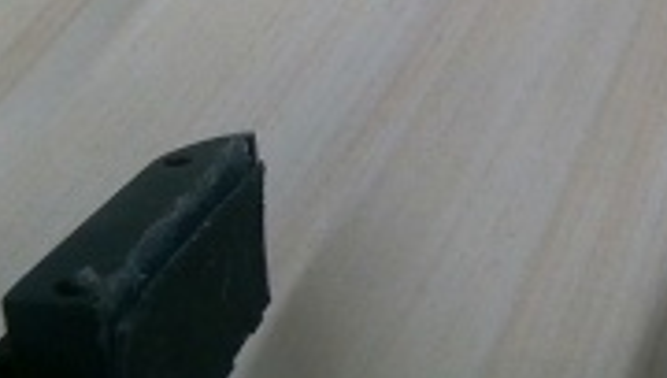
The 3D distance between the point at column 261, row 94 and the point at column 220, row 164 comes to 45 millimeters.
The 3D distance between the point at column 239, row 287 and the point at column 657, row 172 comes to 71 millimeters.
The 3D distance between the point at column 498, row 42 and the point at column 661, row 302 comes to 50 millimeters.
